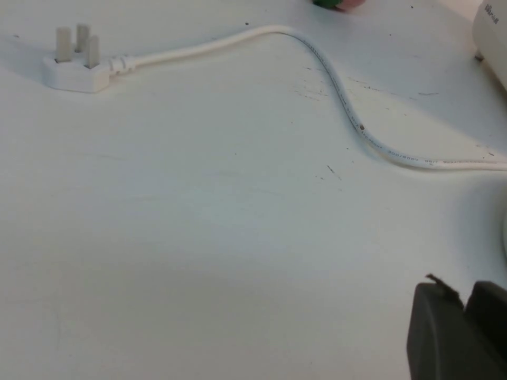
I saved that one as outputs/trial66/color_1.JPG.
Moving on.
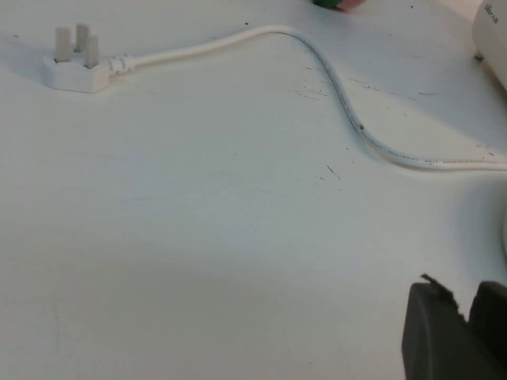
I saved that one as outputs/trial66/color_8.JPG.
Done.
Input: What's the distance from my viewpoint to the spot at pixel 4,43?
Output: 12.3 inches
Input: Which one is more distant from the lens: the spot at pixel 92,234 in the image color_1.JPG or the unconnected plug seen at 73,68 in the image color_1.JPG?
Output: The unconnected plug seen at 73,68 in the image color_1.JPG
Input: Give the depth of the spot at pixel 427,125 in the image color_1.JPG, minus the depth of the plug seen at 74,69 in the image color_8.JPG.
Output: 4.0 inches
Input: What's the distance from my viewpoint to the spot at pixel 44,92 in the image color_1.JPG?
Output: 11.5 inches
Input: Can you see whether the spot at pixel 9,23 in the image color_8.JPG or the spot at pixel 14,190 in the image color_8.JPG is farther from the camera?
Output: The spot at pixel 9,23 in the image color_8.JPG
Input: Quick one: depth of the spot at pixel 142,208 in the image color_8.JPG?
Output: 9.9 inches
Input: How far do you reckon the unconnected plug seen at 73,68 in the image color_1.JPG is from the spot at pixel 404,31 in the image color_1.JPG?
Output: 14.6 inches
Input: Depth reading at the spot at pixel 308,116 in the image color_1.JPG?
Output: 14.0 inches
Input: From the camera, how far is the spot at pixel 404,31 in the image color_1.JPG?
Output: 20.5 inches
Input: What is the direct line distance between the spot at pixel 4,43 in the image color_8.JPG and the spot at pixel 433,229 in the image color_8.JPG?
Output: 11.8 inches
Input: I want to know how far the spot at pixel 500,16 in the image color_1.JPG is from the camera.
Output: 18.4 inches
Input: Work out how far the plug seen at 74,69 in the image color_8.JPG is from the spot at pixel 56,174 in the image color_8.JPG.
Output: 3.1 inches
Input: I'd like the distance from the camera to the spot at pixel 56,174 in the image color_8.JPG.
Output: 9.9 inches
